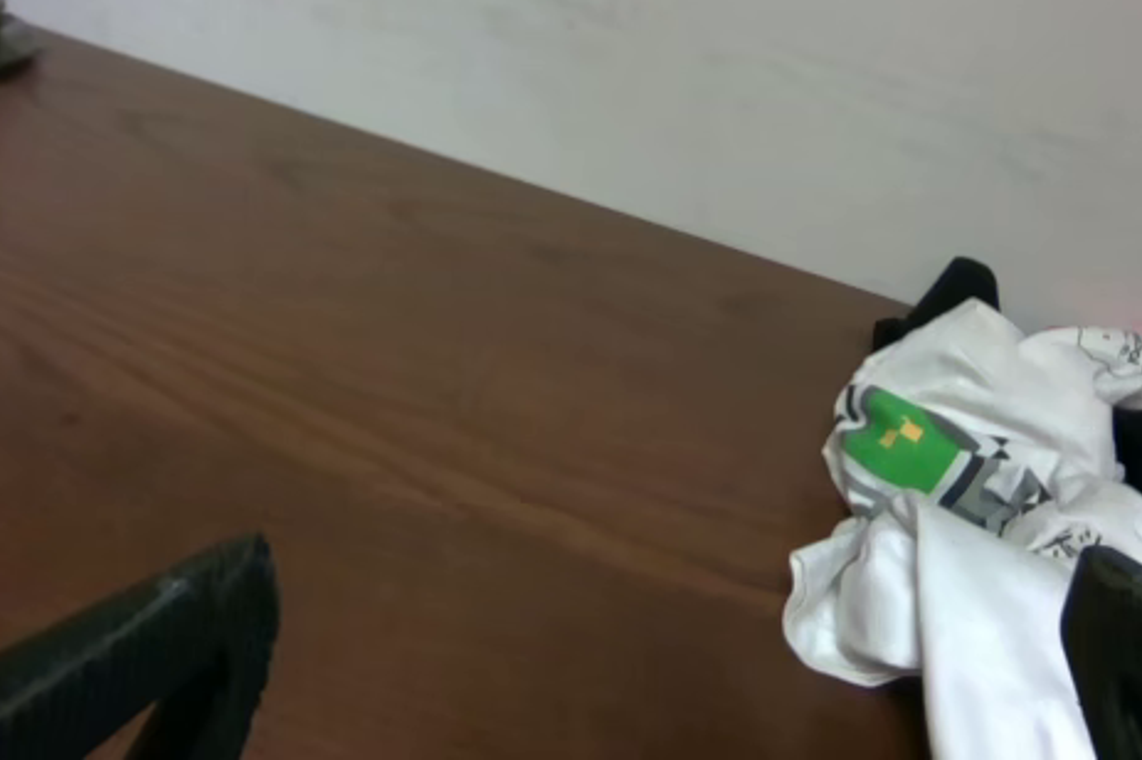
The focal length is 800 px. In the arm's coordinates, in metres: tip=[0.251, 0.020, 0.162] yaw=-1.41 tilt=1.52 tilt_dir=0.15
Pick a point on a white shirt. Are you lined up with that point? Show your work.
White shirt: at (975, 492)
Where the gripper would land if it went straight down: below the image
Offset right in the image ≈ 0.162 m
Offset up in the image ≈ 0.206 m
Image right, in the arm's axes = (cos(yaw), sin(yaw)) = (cos(-1.41), sin(-1.41)) = (0.160, -0.987)
Image up, in the arm's axes = (-sin(yaw), cos(yaw)) = (0.987, 0.160)
Move = offset right · image right + offset up · image up = 0.162 · (0.160, -0.987) + 0.206 · (0.987, 0.160) = (0.229, -0.127) m
Target = tip + move = (0.251, 0.020) + (0.229, -0.127) = (0.480, -0.107) m
Distance to move = √(0.229² + (-0.127)²) = 0.262 m
Lined up (within 0.02 m)? 0.262 ≥ 0.02, so no
